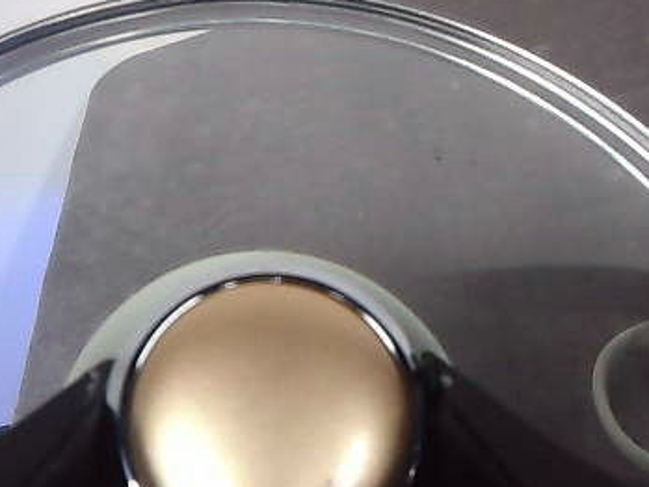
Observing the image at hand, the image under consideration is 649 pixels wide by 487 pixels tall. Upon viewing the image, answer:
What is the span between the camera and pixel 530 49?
2.301 feet

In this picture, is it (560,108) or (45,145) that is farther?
(45,145)

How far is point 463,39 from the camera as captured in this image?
0.17 m

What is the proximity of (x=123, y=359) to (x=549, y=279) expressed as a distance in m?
0.47

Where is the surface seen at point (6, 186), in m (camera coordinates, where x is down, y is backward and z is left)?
(-0.058, -0.844, 0.325)

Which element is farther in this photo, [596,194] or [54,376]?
[54,376]

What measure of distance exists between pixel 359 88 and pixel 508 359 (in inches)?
12.34

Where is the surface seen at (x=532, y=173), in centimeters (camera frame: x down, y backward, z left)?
(-5.1, -61.8, -14.9)

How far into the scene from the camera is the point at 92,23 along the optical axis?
0.16m

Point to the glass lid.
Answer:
[274, 138]

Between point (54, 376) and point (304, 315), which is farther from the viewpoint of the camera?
point (54, 376)

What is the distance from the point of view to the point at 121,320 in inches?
4.78

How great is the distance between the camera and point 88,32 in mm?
158

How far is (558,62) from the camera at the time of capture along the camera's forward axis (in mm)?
680

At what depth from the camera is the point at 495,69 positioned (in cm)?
17.5

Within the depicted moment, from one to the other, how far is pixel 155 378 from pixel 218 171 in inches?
25.04

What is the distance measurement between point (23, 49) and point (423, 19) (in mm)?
80

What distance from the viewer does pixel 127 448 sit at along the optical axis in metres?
0.11
